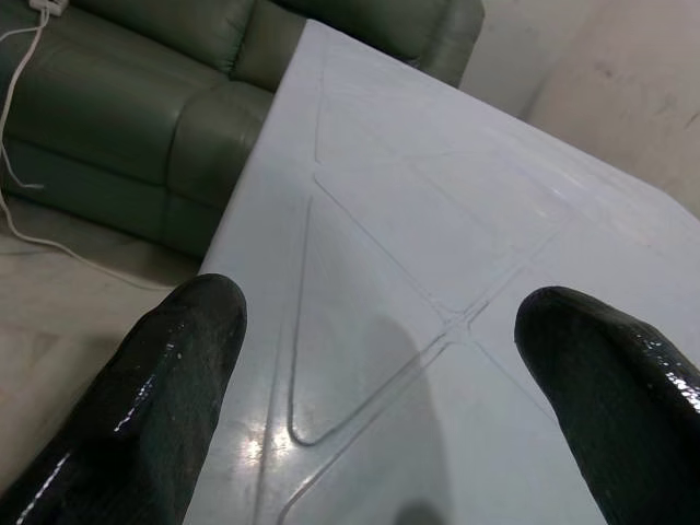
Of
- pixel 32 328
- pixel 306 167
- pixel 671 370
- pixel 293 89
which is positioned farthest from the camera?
pixel 32 328

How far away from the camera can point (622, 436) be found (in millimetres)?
69

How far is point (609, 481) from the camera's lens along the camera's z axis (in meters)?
0.072

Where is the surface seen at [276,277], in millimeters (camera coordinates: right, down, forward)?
(-28, 6, 155)

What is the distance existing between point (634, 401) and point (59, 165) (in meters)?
1.058

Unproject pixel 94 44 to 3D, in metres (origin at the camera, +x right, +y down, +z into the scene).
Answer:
(-0.543, -0.447, 0.910)

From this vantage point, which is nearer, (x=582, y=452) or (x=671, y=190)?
(x=582, y=452)

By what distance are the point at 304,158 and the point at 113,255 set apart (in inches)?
36.09

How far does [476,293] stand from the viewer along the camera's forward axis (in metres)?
0.207

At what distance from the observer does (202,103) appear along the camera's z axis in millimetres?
899

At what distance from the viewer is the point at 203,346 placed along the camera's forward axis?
0.252 ft

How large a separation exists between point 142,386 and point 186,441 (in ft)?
0.052

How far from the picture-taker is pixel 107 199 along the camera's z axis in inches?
36.64

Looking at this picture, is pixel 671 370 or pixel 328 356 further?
pixel 328 356

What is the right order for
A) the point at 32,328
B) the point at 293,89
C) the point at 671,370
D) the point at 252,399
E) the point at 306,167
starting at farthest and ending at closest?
the point at 32,328 > the point at 293,89 > the point at 306,167 > the point at 252,399 > the point at 671,370

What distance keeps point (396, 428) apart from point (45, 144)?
991 millimetres

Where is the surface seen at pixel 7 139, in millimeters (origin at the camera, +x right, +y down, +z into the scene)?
(-677, -233, 850)

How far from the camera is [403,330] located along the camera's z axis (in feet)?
0.530

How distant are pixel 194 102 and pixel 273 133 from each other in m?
0.732

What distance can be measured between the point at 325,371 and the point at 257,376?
0.021 metres

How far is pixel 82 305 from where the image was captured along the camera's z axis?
88.9 centimetres

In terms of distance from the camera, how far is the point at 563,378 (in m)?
0.086

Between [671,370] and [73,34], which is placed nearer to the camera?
[671,370]
